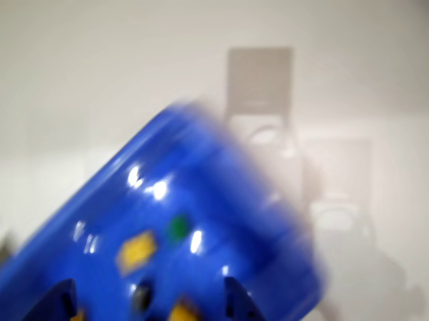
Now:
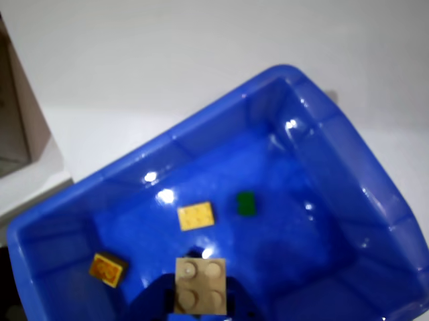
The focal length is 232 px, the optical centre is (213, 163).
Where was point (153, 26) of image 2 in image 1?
[64, 76]
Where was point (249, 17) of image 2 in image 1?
[155, 52]
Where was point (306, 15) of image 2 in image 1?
[207, 41]
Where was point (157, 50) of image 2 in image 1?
[75, 99]
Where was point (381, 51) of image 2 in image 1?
[279, 63]
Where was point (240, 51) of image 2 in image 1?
[155, 87]
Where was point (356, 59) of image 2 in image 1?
[259, 76]
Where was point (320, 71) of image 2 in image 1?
[230, 93]
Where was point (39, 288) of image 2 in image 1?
out of view
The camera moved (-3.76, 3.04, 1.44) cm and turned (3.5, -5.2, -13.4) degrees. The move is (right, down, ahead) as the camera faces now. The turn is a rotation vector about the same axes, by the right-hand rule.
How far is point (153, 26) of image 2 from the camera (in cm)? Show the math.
In image 1: (64, 76)
Lens distortion: small
With the camera's turn undone = (64, 76) rotated by (-3.5, 5.2, 13.4) degrees = (116, 68)
Disparity in y = 68 - 26 = 42 px
Pixels from centre = 68 - 163 = -95 px
Depth = (focal length * move down - pixels from centre * move ahead) / disparity = (232 * 3.04 - (-95) * 1.44) / 42 = (705.28 - (-136.8)) / 42 = 842.08 / 42 = 20.0 cm
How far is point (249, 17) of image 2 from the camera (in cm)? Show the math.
In image 1: (155, 52)
Lens distortion: small
With the camera's turn undone = (155, 52) rotated by (-3.5, 5.2, 13.4) degrees = (202, 63)
Disparity in x = 202 - 249 = -47 px
Pixels from centre = 202 - 213 = -11 px
Depth = (focal length * move right - pixels from centre * move ahead) / disparity = (232 * (-3.76) - (-11) * 1.44) / (-47) = (-872.32 - (-15.84)) / (-47) = -856.48 / (-47) = 18.2 cm
